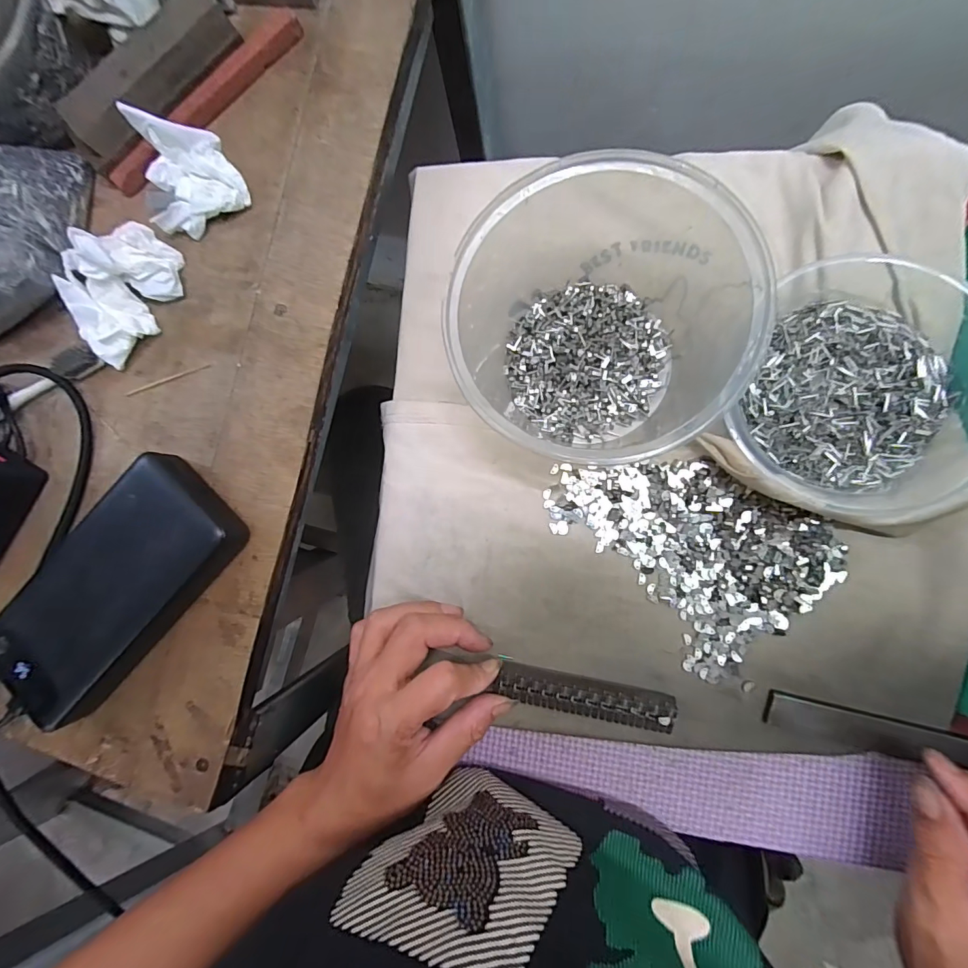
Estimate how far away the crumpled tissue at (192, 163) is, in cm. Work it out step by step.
Endpoints: (116, 103), (251, 205)
Physical span ≈ 9.7 cm
Apparent span = √((251 − 116)² + (205 − 103)²) = 169 px
Focal length ≈ 450 px
Distance = focal length × physical span / apparent span = 450 × 9.7 / 169 = 25.8 cm
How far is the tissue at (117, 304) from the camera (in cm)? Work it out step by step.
Endpoints: (121, 225), (121, 370)
Physical span ≈ 8.3 cm
Apparent span = 370 − 225 = 145 px
Distance = focal length × physical span / apparent span = 450 × 8.3 / 145 = 25.8 cm
